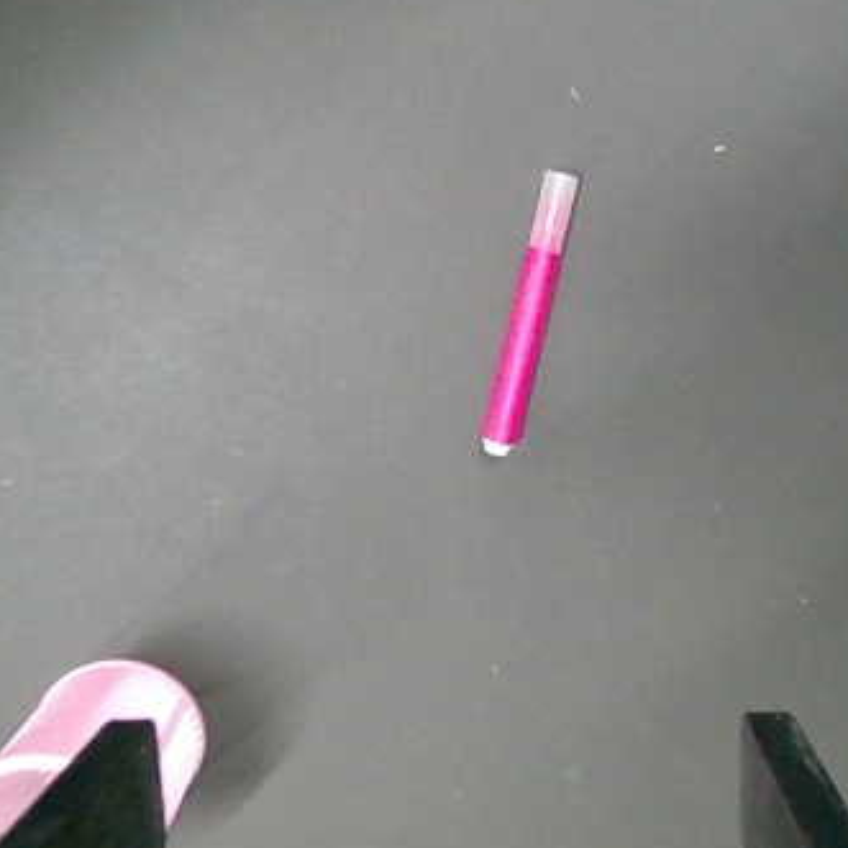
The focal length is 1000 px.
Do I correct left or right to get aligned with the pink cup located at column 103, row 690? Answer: left
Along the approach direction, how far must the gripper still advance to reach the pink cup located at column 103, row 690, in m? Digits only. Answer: 0.284
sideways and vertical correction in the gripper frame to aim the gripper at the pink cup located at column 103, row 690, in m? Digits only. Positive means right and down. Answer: -0.181, 0.094
